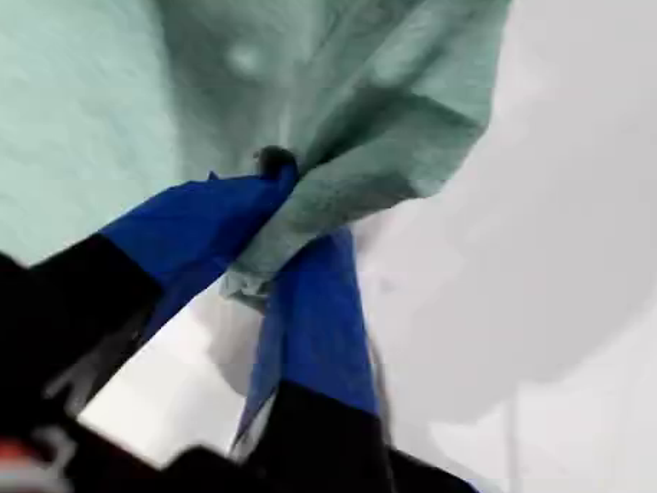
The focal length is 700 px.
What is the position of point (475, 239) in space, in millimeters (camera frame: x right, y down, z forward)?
(55, -3, 271)

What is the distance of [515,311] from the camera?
0.946 ft

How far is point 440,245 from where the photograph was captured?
0.28 meters

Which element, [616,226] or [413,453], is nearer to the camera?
[616,226]

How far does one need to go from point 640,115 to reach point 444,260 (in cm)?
8.8

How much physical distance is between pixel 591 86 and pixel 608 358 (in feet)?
0.40

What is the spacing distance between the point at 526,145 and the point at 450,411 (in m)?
0.15

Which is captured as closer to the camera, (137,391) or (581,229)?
(581,229)

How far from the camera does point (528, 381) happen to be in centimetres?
31.2

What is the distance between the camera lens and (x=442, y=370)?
1.047 ft

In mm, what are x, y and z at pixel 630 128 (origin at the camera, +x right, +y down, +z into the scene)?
(95, -37, 228)

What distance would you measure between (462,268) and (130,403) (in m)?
0.20

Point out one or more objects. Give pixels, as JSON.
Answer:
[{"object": "sleeve", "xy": [409, 155]}]

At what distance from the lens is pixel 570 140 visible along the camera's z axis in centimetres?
23.5

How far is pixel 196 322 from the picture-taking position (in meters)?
0.33

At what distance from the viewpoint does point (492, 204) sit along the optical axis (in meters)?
0.26

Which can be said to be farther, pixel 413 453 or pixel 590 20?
pixel 413 453

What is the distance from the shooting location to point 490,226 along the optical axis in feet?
0.87
